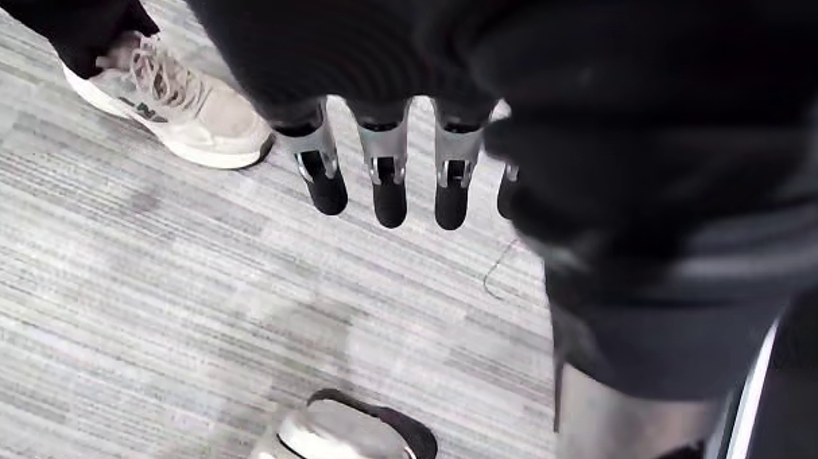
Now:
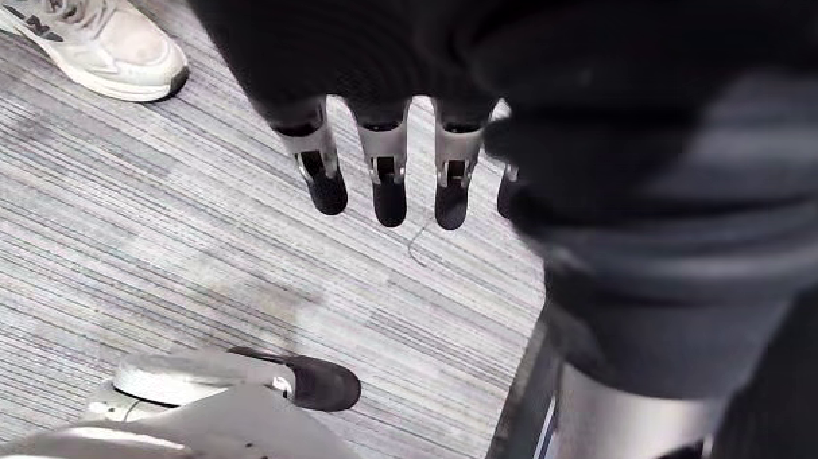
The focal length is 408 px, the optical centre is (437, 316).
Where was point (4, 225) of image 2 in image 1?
[124, 288]
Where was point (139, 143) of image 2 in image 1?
[235, 206]
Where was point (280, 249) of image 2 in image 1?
[362, 293]
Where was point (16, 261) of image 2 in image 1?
[134, 321]
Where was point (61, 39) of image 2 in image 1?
[166, 120]
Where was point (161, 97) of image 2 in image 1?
[252, 163]
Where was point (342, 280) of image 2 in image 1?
[421, 319]
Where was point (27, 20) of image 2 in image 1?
[137, 107]
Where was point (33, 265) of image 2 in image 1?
[148, 324]
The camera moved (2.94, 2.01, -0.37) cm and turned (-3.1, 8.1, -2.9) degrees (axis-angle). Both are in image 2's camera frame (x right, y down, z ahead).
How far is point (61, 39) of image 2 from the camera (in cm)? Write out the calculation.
Same point in image 1: (166, 120)
Lens distortion: too large to triangulate
Depth ≈ 46.5 cm
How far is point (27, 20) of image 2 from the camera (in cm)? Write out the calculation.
Same point in image 1: (137, 107)
Lens distortion: too large to triangulate
Depth ≈ 44.5 cm
